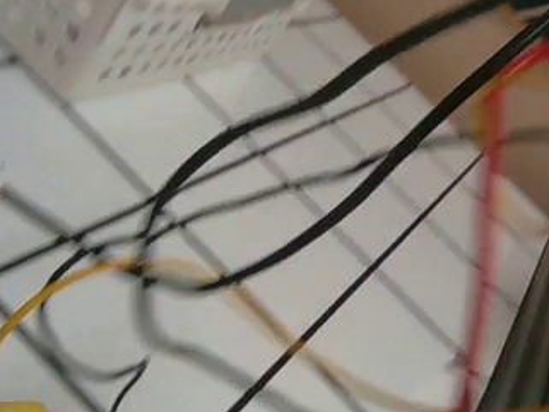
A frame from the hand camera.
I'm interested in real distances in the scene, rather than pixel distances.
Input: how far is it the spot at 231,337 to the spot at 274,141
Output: Roughly 0.170 metres in a straight line.
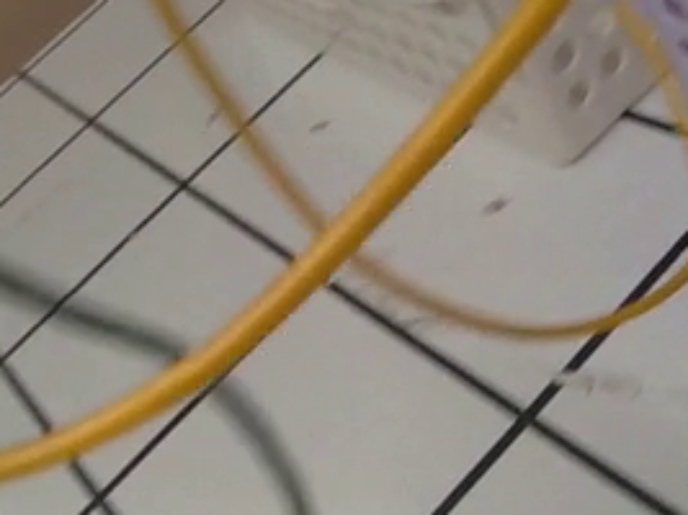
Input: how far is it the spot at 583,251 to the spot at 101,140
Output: Roughly 0.260 metres in a straight line.
